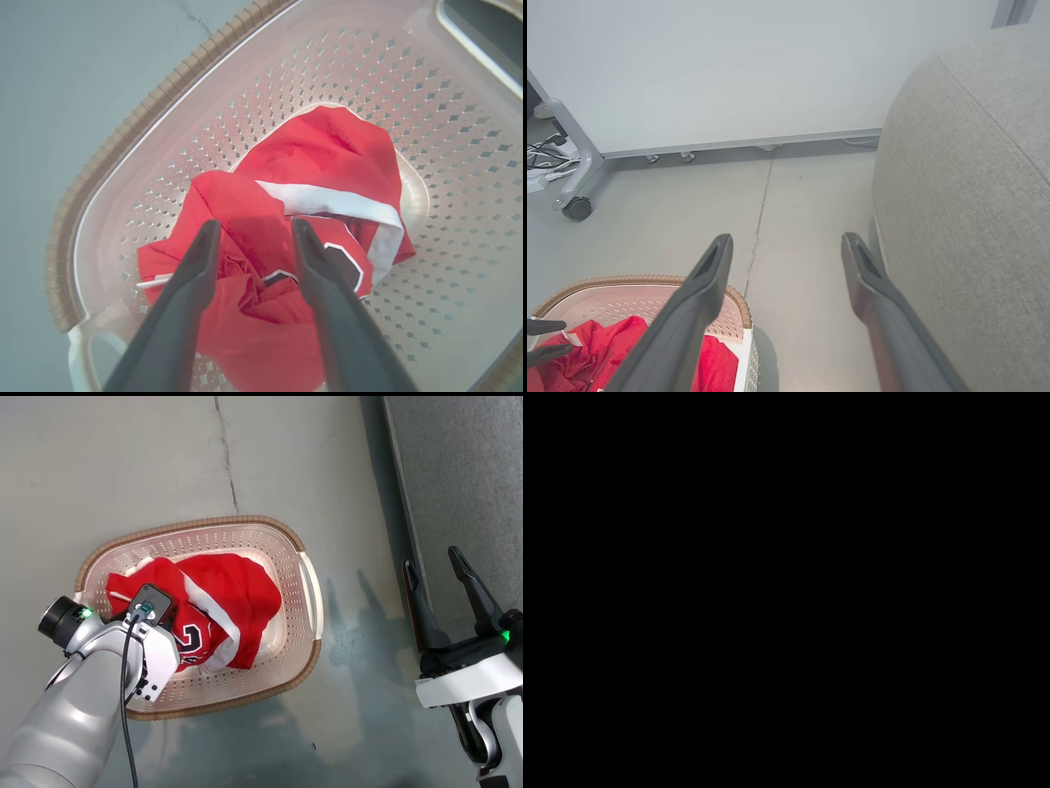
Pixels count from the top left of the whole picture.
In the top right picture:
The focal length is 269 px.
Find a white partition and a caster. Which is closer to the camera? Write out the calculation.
White partition: at (761, 71), depth ≈ 56.4 cm
Caster: at (576, 209), depth ≈ 67.1 cm
Compare the depths: 56.4 < 67.1
Answer: white partition
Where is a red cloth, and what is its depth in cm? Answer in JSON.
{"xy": [613, 343], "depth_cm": 35.7}
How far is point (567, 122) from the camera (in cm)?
66.5
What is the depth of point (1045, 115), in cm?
15.7
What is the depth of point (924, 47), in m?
0.515
